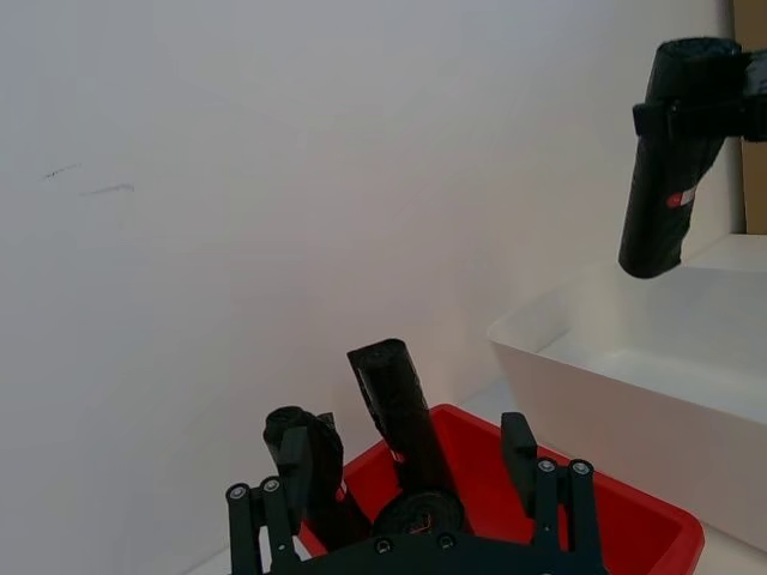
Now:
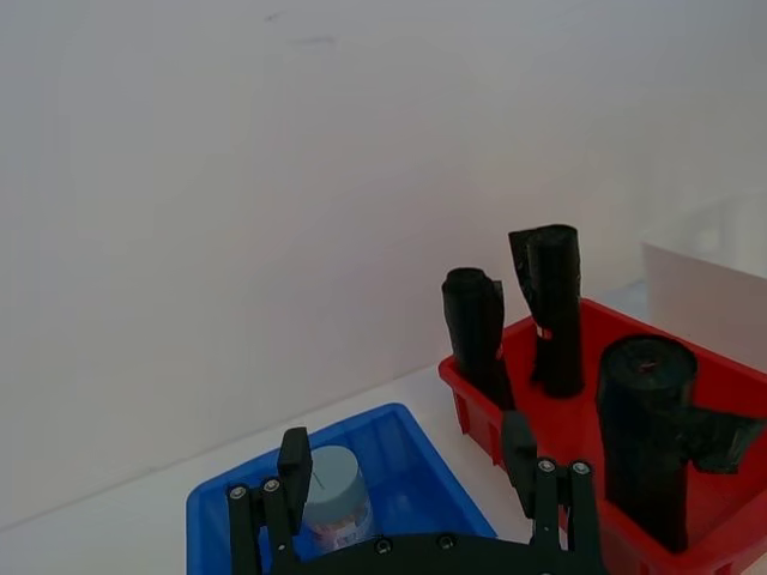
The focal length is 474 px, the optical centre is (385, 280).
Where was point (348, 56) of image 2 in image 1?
[149, 202]
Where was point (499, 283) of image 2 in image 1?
[329, 415]
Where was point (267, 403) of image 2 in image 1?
out of view
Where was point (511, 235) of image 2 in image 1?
[349, 355]
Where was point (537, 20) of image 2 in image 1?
[350, 141]
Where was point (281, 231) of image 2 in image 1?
[98, 391]
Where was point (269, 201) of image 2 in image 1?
[79, 362]
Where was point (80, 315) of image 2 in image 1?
out of view
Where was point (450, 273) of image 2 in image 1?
[267, 419]
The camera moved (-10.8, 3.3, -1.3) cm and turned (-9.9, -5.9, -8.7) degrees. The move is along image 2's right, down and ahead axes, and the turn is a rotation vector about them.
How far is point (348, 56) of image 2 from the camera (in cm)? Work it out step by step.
Match in image 1: (149, 202)
Lens distortion: small
Corrected for the turn = (149, 202) rotated by (9.9, 5.9, 8.7) degrees = (218, 88)
Disparity in x = 218 - 348 = -130 px
Pixels from centre = 218 - 385 = -167 px
Depth = (focal length * move right - pixels from centre * move ahead) / disparity = (474 * (-10.8) - (-167) * (-1.3)) / (-130) = (-5119.2 - 217.1) / (-130) = -5336.3 / (-130) = 41.0 cm
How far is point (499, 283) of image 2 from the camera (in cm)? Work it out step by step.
Match in image 1: (329, 415)
Lens distortion: small
Corrected for the turn = (329, 415) rotated by (9.9, 5.9, 8.7) degrees = (366, 323)
Disparity in x = 366 - 499 = -133 px
Pixels from centre = 366 - 385 = -19 px
Depth = (focal length * move right - pixels from centre * move ahead) / disparity = (474 * (-10.8) - (-19) * (-1.3)) / (-133) = (-5119.2 - 24.7) / (-133) = -5143.9 / (-133) = 38.7 cm
